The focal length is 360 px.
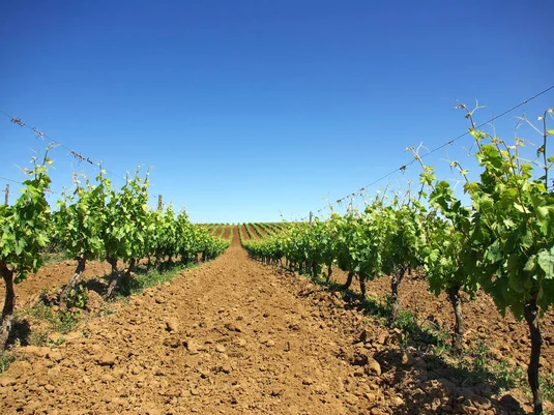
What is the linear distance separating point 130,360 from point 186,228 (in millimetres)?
14596

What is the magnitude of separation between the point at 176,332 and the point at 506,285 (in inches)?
227

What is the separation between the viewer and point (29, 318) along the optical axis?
285 inches

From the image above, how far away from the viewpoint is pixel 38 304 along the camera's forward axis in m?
7.98

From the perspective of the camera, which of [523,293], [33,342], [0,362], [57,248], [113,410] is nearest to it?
[523,293]

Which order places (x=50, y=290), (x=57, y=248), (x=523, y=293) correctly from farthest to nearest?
1. (x=57, y=248)
2. (x=50, y=290)
3. (x=523, y=293)

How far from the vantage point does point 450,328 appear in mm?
7750

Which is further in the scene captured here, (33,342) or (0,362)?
(33,342)

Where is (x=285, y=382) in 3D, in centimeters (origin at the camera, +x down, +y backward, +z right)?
(242, -491, 11)

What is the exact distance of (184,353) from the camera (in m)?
5.96

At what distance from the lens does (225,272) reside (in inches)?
713

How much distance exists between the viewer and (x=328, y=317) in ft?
25.8

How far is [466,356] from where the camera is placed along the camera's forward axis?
18.9 ft

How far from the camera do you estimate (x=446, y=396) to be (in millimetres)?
3966

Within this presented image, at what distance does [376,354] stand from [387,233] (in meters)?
3.06

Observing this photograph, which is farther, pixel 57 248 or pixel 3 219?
pixel 57 248

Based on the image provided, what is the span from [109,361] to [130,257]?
19.9 feet

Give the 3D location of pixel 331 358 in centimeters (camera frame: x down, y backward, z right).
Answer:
(243, -569, 88)

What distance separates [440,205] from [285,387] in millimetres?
3217

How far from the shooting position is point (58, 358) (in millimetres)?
5269

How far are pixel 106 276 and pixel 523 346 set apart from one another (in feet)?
42.7

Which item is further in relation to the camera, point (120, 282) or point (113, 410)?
point (120, 282)

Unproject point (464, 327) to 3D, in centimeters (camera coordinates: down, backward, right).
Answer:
(267, -787, 416)
